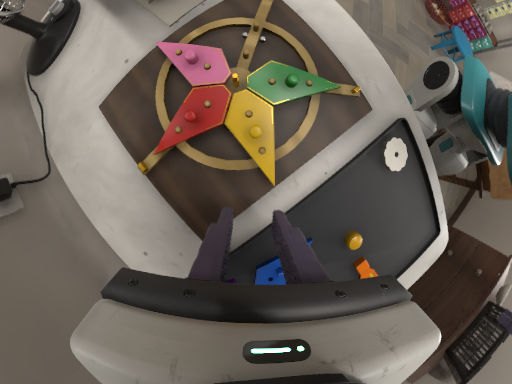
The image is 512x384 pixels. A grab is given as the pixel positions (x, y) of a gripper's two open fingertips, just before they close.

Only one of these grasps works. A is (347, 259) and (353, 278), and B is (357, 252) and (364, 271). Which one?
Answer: B

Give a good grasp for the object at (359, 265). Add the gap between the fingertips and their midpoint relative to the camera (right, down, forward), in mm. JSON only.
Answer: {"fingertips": [[349, 271], [369, 255]], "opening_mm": 47, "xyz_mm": [194, 134, 320]}

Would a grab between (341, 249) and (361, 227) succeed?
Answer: Yes

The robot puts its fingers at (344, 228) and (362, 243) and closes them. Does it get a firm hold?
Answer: Yes

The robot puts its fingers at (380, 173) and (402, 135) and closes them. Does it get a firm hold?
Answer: Yes

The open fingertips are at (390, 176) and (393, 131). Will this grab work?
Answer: Yes

